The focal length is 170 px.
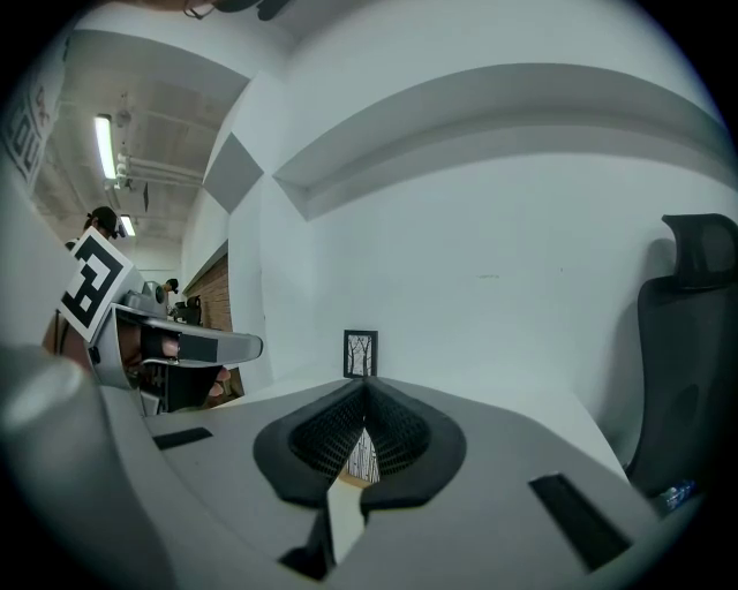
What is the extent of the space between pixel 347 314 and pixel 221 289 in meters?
1.510

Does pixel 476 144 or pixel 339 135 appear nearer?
pixel 476 144

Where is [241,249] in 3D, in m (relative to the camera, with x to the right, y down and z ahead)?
(-0.500, -0.171, 0.593)

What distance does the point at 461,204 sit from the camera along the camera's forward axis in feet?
1.218

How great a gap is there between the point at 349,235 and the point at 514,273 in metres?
0.468

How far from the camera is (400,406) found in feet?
0.236

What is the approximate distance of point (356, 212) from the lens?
0.528 m

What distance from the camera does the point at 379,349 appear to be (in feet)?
1.658

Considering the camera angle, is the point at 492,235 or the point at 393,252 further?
the point at 393,252

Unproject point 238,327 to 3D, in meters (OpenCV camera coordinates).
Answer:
(-0.566, 0.154, 0.653)

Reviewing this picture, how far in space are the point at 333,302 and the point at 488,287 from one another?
1.514 ft

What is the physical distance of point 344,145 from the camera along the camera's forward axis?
1.436 feet

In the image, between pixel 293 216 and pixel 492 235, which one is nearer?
pixel 492 235

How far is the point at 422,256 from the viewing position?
43.2 centimetres

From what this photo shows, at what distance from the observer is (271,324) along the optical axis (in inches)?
20.18

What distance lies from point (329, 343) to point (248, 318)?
12.63 inches

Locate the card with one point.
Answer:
(366,456)

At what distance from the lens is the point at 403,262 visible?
460mm
